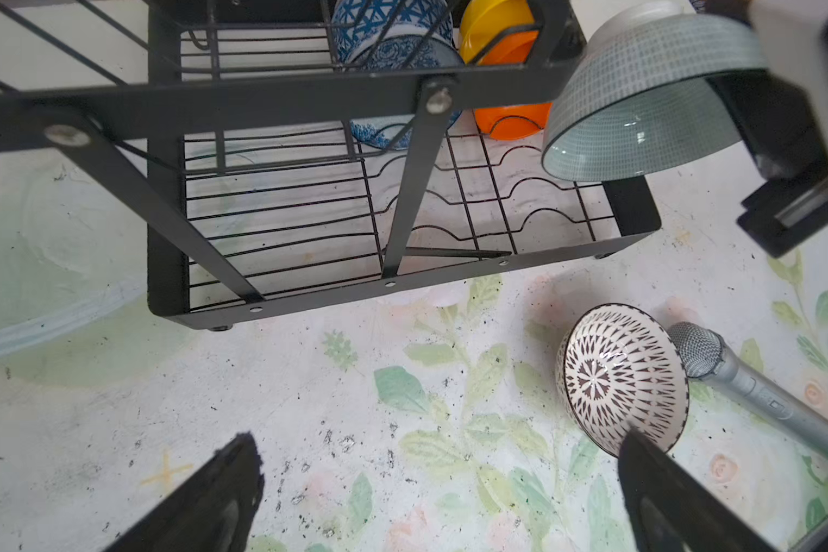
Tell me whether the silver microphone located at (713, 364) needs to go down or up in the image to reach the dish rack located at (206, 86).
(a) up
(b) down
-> a
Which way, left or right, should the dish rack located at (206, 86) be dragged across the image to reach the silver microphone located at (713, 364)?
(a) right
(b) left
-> a
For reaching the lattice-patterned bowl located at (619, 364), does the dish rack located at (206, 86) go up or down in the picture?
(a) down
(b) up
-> a
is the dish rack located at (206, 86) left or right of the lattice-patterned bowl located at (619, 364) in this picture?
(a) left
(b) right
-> a
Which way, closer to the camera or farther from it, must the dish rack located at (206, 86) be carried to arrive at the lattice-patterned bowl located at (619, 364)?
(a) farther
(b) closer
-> a
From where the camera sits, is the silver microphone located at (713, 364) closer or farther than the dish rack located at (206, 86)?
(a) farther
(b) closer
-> a
